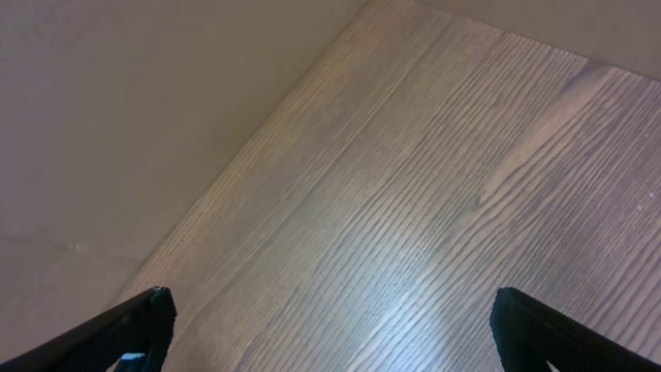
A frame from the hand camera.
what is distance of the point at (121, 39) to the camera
About 39 cm.

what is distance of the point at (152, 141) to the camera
About 48 cm.

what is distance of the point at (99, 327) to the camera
About 7 cm.

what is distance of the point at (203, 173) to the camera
About 58 cm.

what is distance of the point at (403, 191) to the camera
About 47 cm.

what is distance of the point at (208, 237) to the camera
About 56 cm.

